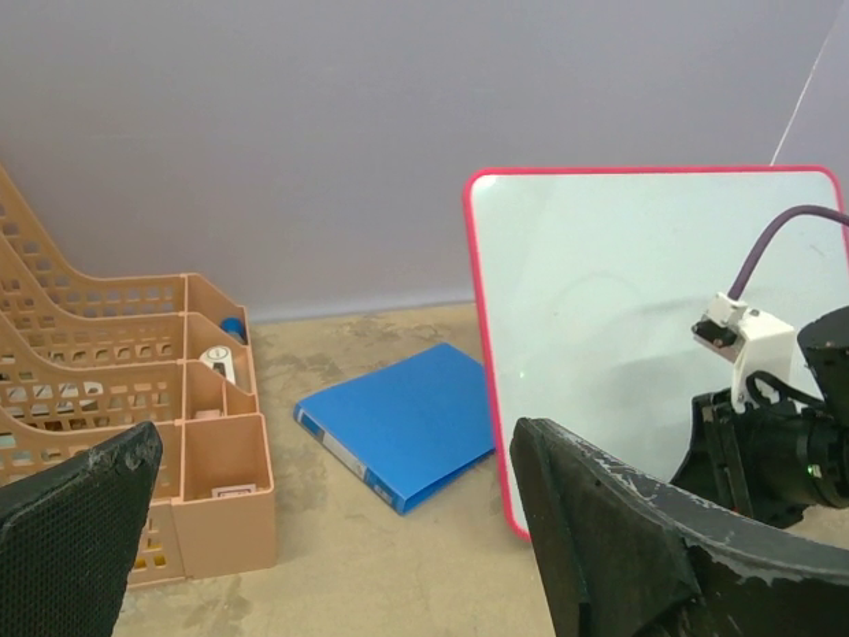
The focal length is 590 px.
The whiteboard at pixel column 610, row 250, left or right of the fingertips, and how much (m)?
0.204m right, roughly.
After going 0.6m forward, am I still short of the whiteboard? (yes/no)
no
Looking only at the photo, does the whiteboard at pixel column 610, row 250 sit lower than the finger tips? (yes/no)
No.
